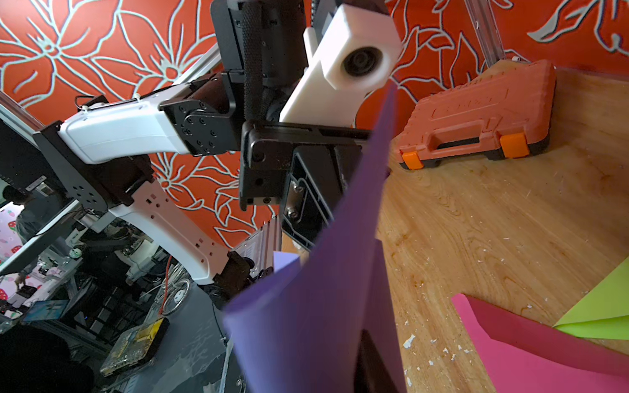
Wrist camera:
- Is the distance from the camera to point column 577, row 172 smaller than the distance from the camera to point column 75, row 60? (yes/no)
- Yes
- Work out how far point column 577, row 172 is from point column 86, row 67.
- About 97.5 centimetres
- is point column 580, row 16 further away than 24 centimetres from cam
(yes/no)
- Yes
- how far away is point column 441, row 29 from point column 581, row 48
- About 30.6 centimetres
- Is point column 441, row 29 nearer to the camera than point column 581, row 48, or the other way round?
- Point column 581, row 48
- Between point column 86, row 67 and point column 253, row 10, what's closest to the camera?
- Point column 253, row 10
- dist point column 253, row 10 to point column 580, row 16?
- About 60.4 centimetres
